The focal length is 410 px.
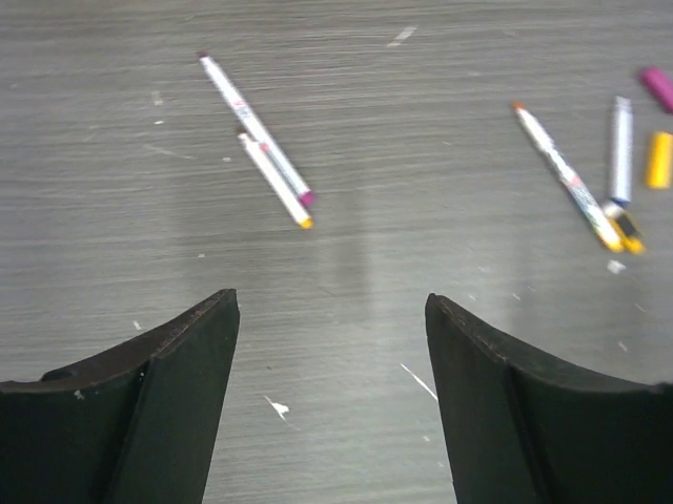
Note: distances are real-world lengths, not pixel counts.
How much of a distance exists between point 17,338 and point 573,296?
41.6 cm

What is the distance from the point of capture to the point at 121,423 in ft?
0.23

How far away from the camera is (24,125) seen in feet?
0.96

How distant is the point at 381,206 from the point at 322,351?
0.382 feet

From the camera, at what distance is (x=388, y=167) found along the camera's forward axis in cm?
30.8

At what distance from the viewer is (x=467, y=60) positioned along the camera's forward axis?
0.31 metres

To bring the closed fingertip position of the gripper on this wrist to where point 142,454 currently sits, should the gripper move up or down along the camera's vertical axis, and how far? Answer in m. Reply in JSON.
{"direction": "down", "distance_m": 0.021}

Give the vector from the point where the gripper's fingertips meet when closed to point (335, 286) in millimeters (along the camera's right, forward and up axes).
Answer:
(1, 157, -7)

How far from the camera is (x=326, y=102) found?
305 mm

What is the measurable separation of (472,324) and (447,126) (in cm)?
23.4

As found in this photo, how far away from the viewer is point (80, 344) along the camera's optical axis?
0.978 ft

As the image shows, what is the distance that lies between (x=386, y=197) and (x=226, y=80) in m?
0.14

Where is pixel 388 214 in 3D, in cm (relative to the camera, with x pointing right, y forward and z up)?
(3.8, 30.8, 2.9)

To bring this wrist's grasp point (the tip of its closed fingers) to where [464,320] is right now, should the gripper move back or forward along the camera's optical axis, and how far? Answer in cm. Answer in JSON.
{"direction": "back", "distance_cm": 3.6}

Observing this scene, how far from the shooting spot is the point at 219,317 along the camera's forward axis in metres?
0.13

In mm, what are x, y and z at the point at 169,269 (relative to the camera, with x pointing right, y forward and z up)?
(-122, 300, -11)

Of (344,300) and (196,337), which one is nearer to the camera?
(196,337)

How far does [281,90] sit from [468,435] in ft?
0.89

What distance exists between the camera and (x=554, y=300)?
1.035ft

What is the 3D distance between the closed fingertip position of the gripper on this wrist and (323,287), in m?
0.16

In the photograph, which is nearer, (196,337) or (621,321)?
(196,337)

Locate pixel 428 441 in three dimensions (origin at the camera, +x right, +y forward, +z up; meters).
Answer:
(0.070, 0.312, -0.143)

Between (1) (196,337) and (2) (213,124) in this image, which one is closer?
(1) (196,337)

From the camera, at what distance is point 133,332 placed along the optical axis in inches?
11.80

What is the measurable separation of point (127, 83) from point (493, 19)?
277mm
